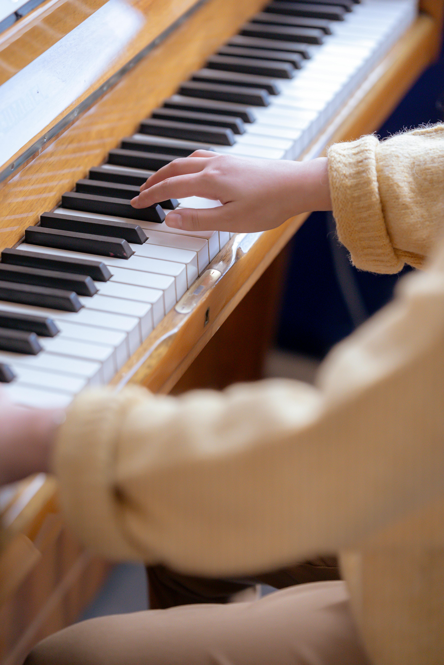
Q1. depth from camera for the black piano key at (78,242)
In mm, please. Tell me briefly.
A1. That's 847mm.

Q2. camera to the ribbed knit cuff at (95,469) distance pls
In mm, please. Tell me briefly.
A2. 592mm or so.

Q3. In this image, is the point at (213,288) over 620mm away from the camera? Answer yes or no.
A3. yes

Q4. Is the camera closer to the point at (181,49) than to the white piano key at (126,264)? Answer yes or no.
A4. no

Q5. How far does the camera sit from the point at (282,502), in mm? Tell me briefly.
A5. Approximately 578mm.

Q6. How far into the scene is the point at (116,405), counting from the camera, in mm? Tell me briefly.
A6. Estimated at 609mm.

